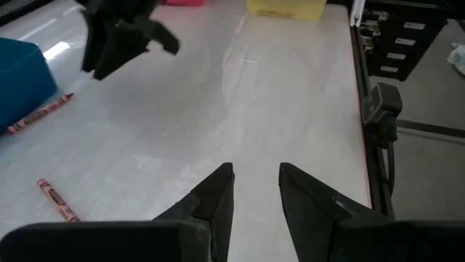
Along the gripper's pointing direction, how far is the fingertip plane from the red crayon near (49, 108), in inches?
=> 8.5
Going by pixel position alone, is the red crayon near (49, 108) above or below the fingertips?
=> above
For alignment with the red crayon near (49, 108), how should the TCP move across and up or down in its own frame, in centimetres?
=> 26.7 left, then 2.1 down
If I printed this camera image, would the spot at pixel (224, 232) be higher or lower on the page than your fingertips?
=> lower
